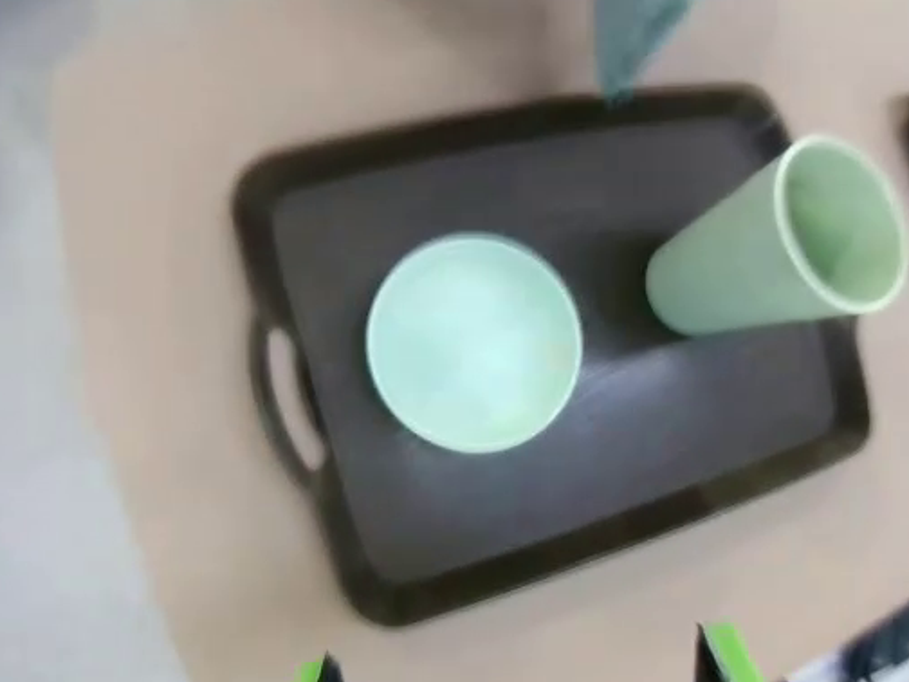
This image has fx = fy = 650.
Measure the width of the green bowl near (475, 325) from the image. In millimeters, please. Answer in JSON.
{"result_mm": 120}
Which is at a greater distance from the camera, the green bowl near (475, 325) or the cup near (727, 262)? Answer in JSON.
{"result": "green bowl"}
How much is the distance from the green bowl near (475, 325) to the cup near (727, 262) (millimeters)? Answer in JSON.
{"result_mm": 149}
